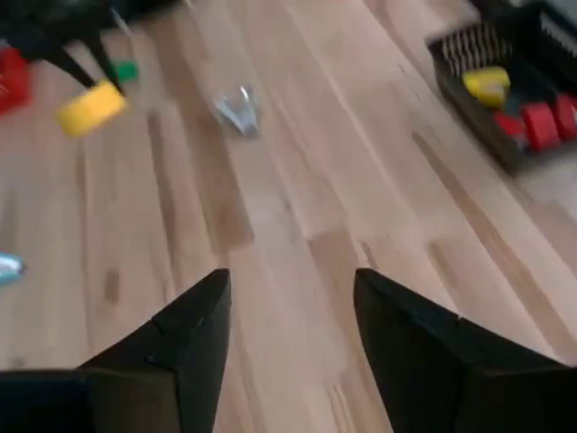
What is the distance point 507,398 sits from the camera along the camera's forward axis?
0.172 ft

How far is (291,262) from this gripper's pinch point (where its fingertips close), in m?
0.245

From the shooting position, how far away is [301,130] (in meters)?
0.422

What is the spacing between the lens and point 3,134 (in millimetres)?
528

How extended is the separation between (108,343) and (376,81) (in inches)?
15.14

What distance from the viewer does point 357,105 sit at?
423mm

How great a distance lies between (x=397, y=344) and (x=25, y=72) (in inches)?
27.43

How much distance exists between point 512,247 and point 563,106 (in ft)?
0.441

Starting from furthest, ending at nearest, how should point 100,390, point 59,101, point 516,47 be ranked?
point 59,101 > point 516,47 > point 100,390

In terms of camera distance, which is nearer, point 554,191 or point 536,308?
point 536,308

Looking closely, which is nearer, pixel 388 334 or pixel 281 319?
pixel 388 334

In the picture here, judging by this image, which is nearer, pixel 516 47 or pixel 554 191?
pixel 554 191

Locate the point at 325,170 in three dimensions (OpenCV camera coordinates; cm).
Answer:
(3.6, -4.6, 39.2)

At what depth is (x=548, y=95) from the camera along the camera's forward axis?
37.6 cm

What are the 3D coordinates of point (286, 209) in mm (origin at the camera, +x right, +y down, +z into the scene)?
(-2, -7, 380)

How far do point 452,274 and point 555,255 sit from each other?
3.04 inches

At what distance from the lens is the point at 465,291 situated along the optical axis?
314 millimetres

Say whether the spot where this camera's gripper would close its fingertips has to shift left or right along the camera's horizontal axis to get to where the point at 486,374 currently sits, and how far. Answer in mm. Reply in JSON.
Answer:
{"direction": "right", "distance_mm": 25}

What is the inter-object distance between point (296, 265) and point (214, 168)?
0.147 m

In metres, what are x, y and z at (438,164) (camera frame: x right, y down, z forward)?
(0.138, -0.049, 0.371)

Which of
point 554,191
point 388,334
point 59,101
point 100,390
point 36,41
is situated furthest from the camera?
point 59,101

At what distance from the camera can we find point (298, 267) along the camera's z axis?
350 mm

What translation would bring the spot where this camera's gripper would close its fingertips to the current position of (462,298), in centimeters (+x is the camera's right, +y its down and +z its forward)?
(13.2, 4.6, 20.3)

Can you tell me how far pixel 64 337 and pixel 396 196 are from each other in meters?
0.344

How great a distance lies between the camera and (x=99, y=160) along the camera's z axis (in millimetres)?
464

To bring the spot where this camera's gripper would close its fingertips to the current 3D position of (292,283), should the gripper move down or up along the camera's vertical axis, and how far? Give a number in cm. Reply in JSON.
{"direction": "down", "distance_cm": 4.0}

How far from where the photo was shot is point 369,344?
9.5 centimetres
